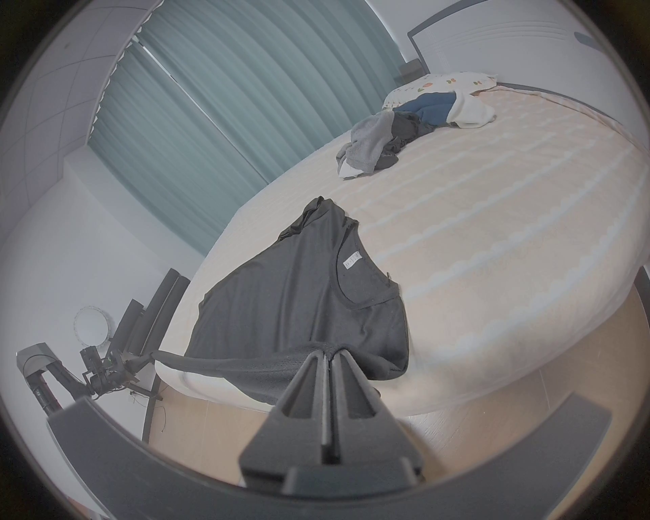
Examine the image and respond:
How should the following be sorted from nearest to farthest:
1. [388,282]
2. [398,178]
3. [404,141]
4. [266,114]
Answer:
[388,282] → [398,178] → [404,141] → [266,114]

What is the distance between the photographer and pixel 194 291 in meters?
0.788

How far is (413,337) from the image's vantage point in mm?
162

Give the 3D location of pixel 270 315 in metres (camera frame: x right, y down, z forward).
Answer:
(-0.101, 0.103, 0.314)

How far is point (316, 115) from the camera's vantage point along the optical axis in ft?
4.225

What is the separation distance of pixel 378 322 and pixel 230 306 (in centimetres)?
39.6

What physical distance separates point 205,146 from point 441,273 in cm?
217.6

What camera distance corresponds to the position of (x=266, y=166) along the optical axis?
161.4 centimetres

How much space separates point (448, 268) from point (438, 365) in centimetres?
10.8

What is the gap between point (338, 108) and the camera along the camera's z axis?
4.098 ft

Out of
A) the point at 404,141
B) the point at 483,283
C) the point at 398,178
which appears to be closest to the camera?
the point at 483,283

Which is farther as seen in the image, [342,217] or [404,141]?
[404,141]

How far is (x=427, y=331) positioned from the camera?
0.156 m

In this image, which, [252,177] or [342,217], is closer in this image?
[342,217]

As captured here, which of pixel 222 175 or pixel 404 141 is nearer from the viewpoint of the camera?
pixel 404 141

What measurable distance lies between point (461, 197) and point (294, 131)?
5.449ft

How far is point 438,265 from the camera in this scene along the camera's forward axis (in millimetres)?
190

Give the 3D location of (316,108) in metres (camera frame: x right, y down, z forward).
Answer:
(-0.075, -1.324, 1.243)

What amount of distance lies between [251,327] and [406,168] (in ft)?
1.602

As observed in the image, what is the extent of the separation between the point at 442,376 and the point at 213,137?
217.4 cm

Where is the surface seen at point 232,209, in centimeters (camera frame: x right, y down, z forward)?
(-112.6, -61.8, 196.5)

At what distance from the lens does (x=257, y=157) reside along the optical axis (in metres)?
1.544

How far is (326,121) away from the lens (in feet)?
4.357
